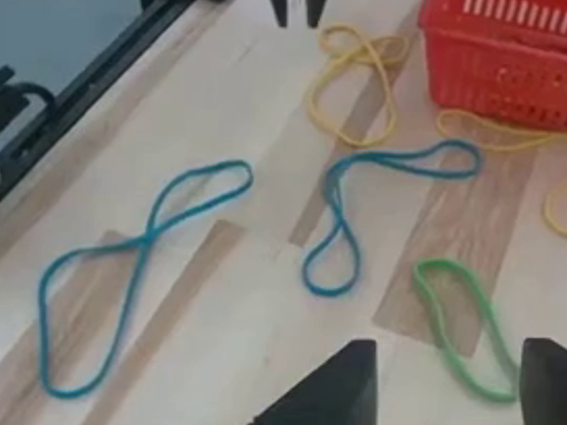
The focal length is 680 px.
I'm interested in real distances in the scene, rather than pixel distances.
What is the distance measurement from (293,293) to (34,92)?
0.172 metres

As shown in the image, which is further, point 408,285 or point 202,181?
point 202,181

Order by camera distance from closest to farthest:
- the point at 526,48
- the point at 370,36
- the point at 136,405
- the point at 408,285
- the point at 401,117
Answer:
the point at 136,405, the point at 408,285, the point at 526,48, the point at 401,117, the point at 370,36

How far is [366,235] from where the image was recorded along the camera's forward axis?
322 mm

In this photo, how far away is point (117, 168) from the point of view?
35.4cm

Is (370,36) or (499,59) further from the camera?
(370,36)

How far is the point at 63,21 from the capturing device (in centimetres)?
184.1

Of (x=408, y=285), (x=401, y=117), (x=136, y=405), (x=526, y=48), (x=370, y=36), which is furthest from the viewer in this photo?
(x=370, y=36)

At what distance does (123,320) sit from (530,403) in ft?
0.749

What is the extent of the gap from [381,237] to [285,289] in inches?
2.12

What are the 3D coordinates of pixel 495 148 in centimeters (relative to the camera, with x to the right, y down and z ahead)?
(11.6, -3.5, 35.8)

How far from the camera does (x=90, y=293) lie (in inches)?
12.07

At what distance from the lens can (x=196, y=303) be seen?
0.301m

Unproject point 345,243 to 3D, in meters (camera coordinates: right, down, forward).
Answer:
(0.031, 0.015, 0.320)

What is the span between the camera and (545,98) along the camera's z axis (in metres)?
0.353

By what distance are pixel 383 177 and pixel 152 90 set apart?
13.9 cm

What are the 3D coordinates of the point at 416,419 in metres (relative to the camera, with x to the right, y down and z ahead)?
(0.054, 0.083, 0.262)

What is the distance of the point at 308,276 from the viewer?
12.12 inches

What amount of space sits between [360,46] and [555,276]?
0.191 metres

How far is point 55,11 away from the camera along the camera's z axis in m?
1.877

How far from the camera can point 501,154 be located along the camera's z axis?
35.6 cm

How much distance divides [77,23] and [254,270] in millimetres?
1676

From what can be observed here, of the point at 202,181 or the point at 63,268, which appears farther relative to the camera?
the point at 202,181
